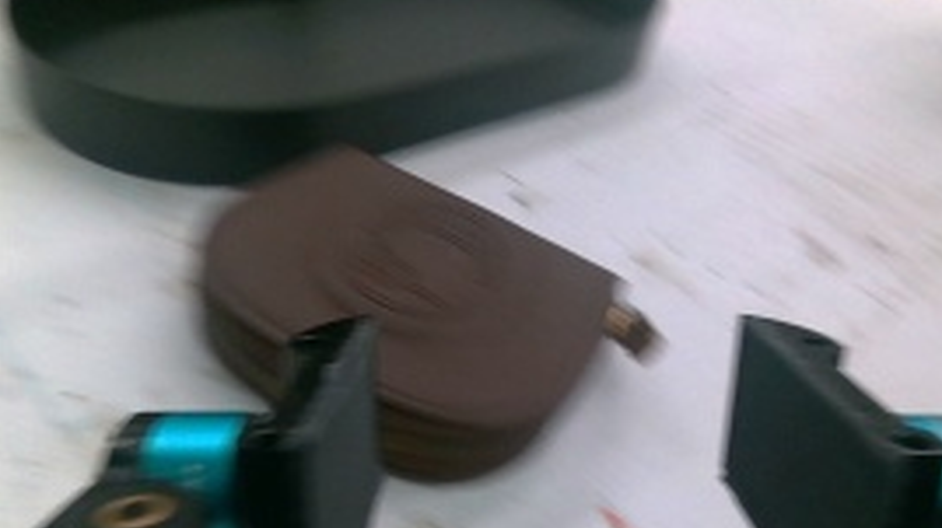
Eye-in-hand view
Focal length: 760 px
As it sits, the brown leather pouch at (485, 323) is 2.8 centimetres tall.
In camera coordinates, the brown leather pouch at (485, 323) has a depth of 19.2 centimetres.
